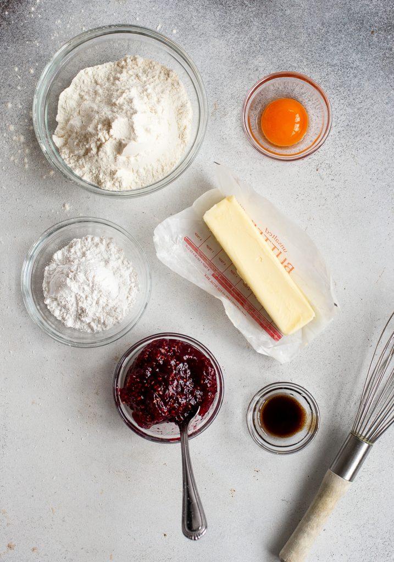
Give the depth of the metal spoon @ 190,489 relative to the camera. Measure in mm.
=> About 424 millimeters
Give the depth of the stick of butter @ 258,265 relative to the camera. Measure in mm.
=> About 458 millimeters
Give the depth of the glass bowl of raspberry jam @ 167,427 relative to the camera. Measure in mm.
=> About 472 millimeters
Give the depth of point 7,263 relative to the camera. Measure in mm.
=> About 484 millimeters
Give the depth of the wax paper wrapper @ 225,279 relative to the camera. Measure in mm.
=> About 479 millimeters
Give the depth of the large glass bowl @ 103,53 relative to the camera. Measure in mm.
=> About 468 millimeters
